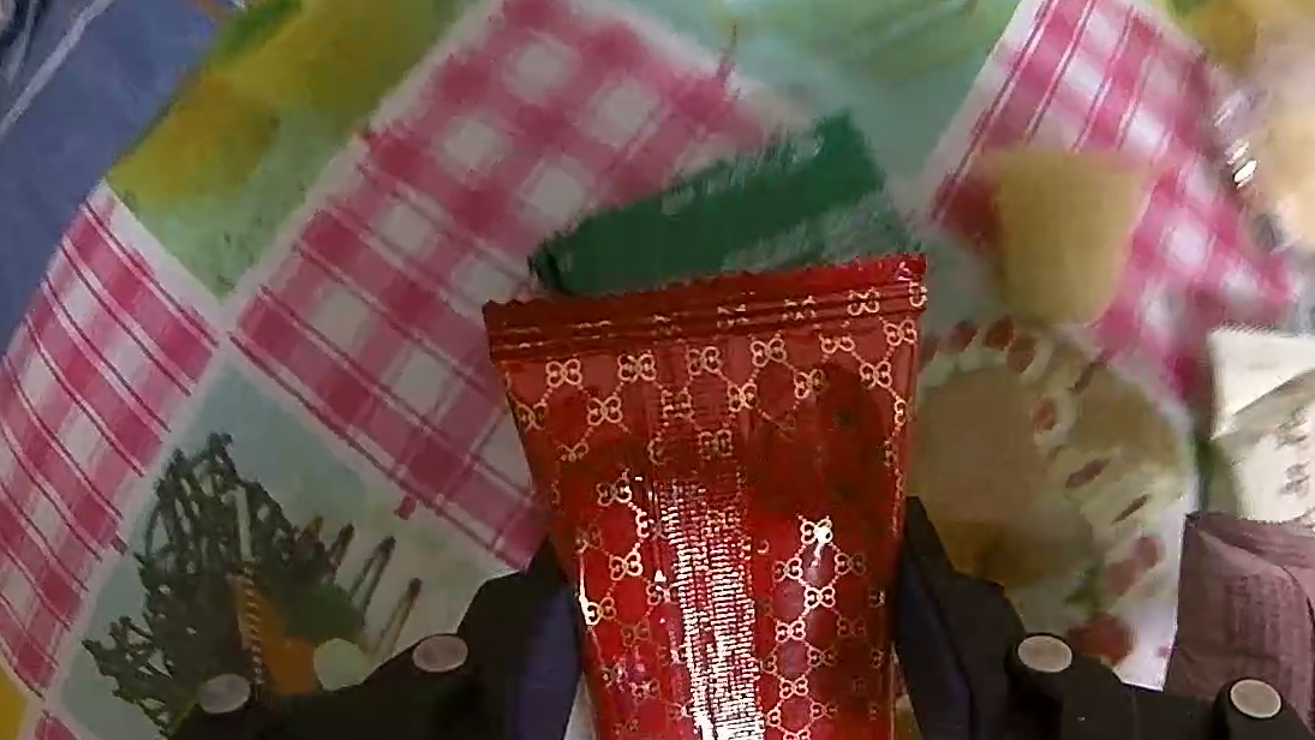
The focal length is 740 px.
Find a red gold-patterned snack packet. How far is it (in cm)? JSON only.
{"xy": [724, 499], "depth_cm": 10.0}
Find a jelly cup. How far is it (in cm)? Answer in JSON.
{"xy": [1061, 222], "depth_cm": 15.0}
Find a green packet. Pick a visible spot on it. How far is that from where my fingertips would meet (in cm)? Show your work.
Where the fingertips would meet: at (731, 520), depth ≈ 13.1 cm
Green packet: at (736, 210), depth ≈ 14.5 cm
Ahead = object depth - fingertip depth = 14.5 - 13.1 = 1.4 cm
Right of the fingertips ≈ 0.1 cm
Down from the fingertips ≈ -5.8 cm
Distance = sqrt(ahead^2 + right^2 + down^2) = sqrt(1.4^2 + 0.1^2 + (-5.8)^2) = 6.0 cm
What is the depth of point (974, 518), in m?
0.16
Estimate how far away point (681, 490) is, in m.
0.10
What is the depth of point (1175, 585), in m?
0.17
